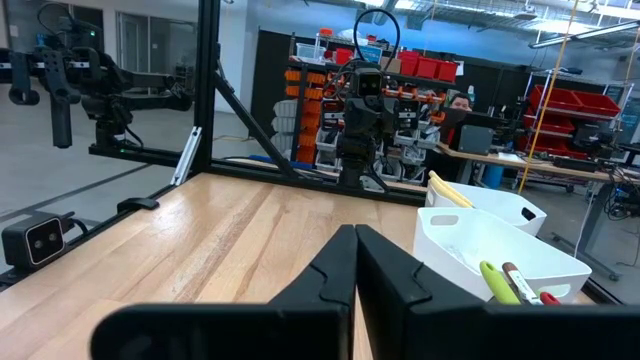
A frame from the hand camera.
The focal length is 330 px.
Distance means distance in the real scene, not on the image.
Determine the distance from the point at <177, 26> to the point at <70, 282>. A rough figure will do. 475 cm
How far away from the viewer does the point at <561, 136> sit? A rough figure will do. 347 cm
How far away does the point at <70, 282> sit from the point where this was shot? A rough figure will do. 35 cm
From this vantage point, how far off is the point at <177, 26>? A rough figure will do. 425 cm
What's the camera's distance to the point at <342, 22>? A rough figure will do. 434 cm
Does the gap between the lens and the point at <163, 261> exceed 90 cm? No
